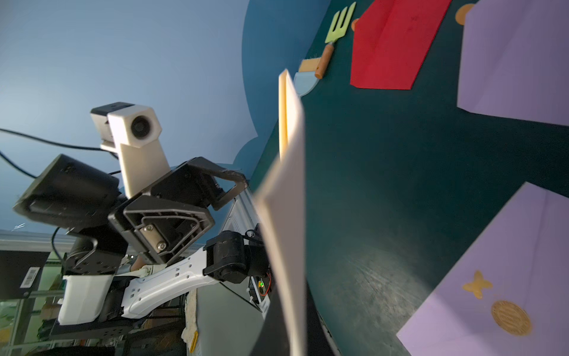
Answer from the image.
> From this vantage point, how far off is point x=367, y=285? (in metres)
0.301
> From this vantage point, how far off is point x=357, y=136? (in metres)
0.386
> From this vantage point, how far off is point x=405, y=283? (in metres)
0.263
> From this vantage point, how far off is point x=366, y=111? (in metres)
0.386
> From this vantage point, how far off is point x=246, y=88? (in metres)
0.611
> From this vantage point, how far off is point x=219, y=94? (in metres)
0.589
